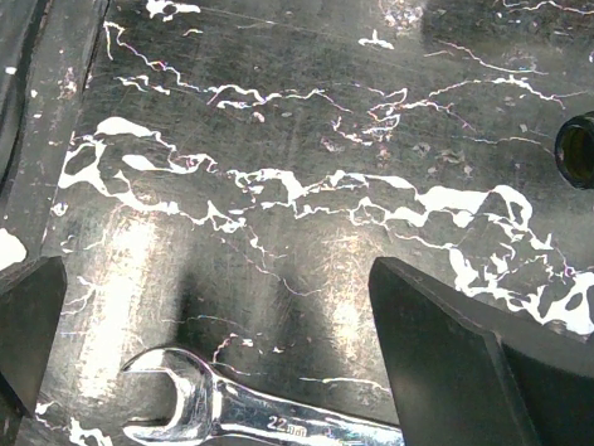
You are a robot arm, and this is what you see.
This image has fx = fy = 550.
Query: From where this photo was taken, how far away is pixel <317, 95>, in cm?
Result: Looks like 26.0 cm.
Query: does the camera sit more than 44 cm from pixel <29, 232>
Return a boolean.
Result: False
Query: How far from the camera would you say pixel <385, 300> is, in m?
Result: Maybe 0.141 m.
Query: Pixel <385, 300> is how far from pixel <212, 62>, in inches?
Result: Just about 6.5 in.
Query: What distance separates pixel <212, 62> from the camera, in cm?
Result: Around 25.7 cm.
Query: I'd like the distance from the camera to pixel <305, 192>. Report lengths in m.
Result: About 0.255 m from the camera.
